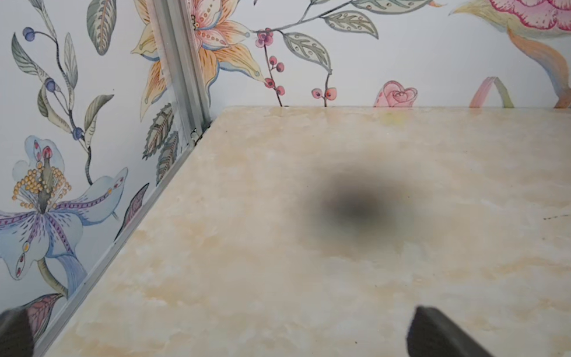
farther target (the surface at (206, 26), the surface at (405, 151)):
The surface at (206, 26).
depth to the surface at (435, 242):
0.344 m.
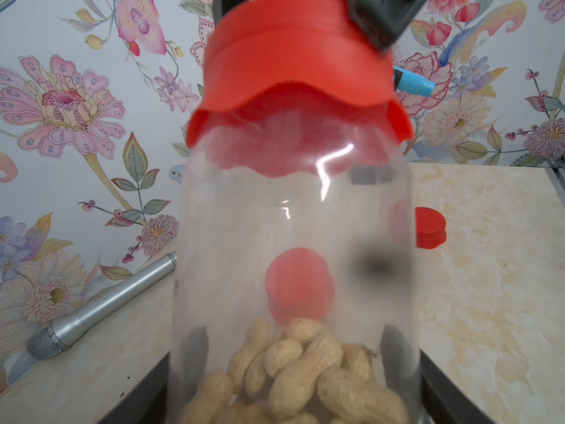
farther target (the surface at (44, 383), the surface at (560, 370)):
The surface at (44, 383).
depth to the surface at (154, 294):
0.436 m.
